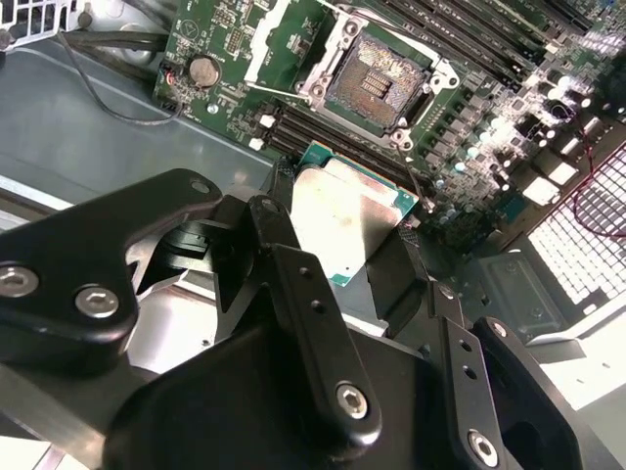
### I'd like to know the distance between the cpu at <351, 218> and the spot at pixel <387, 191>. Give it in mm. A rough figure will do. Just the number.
19

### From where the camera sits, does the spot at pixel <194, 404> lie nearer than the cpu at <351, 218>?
Yes.

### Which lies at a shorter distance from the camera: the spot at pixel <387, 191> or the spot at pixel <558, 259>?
spot at pixel <387, 191>

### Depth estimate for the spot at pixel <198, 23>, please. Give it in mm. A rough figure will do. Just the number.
261

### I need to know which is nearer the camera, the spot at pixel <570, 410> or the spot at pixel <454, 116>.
spot at pixel <570, 410>

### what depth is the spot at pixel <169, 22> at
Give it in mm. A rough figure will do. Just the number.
274

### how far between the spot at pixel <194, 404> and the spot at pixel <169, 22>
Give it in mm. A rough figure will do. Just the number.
290

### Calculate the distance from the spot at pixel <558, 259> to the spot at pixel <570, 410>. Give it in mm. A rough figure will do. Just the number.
219

